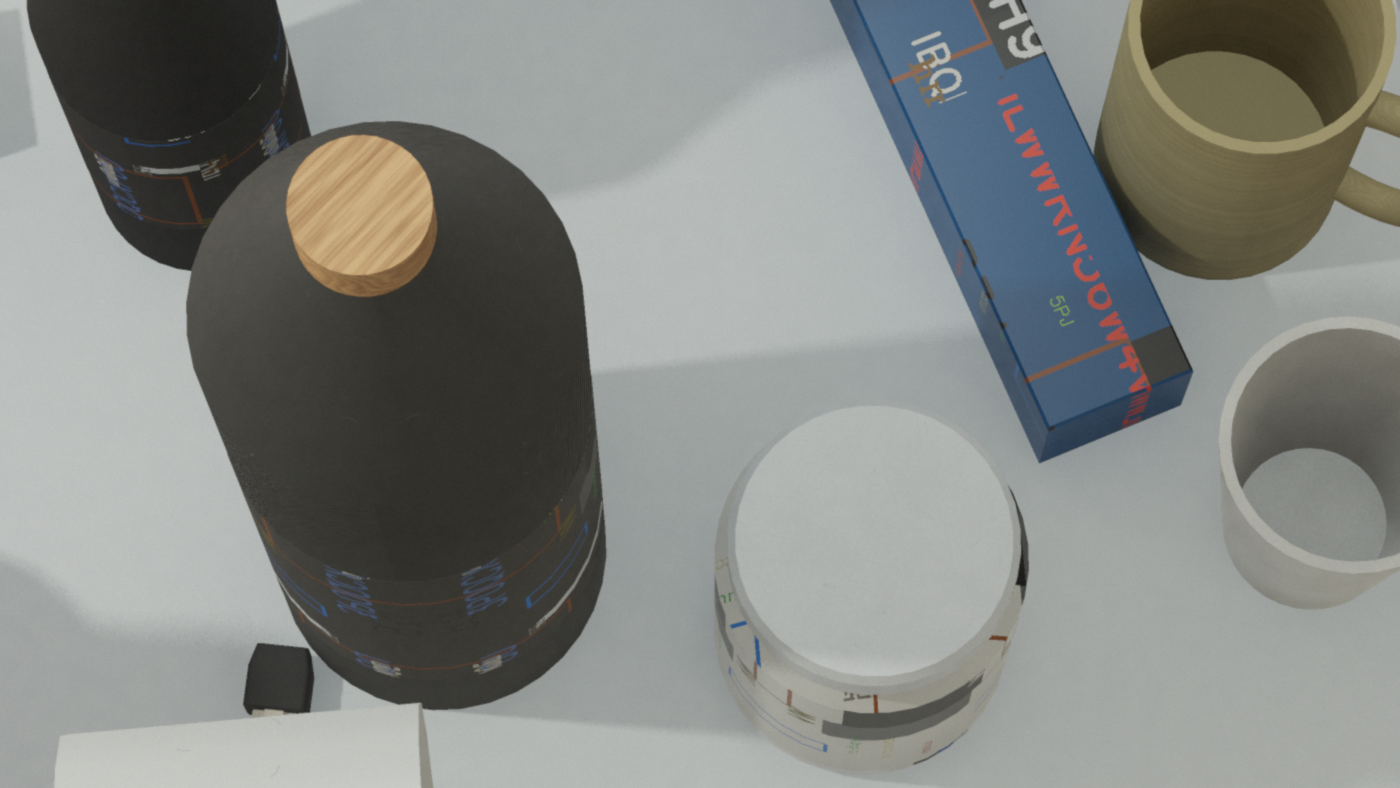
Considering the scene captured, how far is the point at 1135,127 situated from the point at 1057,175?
0.05 meters

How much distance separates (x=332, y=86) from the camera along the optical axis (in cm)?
130.8

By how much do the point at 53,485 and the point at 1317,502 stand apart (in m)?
0.34

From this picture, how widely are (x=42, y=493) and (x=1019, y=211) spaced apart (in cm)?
27.3

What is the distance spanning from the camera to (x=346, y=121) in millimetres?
1306

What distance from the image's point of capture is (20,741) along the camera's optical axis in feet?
4.14

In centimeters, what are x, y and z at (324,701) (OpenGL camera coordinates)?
(-10.0, -8.2, -126.4)

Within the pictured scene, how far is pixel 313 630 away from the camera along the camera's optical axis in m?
1.22

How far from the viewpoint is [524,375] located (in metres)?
1.03

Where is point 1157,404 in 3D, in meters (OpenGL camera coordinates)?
(0.122, -0.003, -1.270)

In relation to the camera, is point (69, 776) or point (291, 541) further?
point (291, 541)

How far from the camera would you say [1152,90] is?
1189 millimetres

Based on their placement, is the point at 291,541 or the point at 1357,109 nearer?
the point at 291,541

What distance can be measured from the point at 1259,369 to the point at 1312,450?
8.4 cm

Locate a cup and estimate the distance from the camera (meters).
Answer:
(1315, 463), 1.276 meters

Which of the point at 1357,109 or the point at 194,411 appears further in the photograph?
the point at 194,411

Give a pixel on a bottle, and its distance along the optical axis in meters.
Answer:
[408, 407], 1.017 meters

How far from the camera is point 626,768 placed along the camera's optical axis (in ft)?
4.13

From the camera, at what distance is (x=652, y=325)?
4.234 feet
